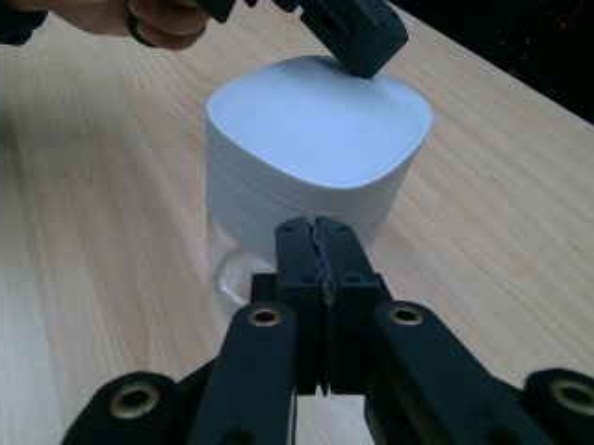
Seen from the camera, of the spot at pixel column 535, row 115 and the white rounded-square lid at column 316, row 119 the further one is the spot at pixel column 535, row 115.
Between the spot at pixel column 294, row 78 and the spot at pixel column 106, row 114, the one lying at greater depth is the spot at pixel column 106, row 114.
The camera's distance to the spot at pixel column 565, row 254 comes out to 11.5 inches.
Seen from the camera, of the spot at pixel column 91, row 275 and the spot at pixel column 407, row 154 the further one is the spot at pixel column 91, row 275.
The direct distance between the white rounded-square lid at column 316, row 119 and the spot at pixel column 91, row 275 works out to 6.2 inches.
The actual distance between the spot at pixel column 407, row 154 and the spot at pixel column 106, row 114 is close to 10.6 inches.
